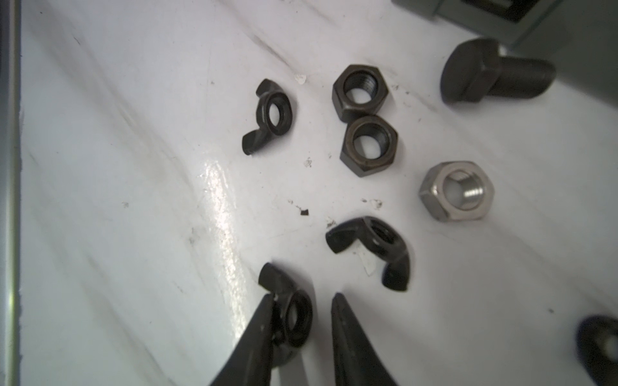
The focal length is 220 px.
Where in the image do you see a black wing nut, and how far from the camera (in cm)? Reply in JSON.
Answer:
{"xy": [294, 315], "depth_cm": 8.8}

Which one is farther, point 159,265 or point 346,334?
point 159,265

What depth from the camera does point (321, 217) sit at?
106 millimetres

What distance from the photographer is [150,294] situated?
10.8 centimetres

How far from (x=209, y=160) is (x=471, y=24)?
15.0cm

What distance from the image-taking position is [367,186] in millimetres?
107

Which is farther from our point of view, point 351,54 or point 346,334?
point 351,54

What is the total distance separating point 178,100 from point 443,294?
0.17 metres

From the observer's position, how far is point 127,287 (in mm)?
110

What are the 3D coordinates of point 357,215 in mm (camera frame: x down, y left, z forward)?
(15, -27, 105)

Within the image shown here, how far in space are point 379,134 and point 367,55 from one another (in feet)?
0.16

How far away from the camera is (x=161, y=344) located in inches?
4.06

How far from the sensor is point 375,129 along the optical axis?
0.331 feet

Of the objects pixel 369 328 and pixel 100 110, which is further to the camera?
pixel 100 110

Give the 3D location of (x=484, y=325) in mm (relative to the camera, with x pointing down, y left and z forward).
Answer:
(57, -78, 92)

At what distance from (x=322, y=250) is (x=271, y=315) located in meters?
0.04

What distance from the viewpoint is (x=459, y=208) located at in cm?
9.0

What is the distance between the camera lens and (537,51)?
0.10m
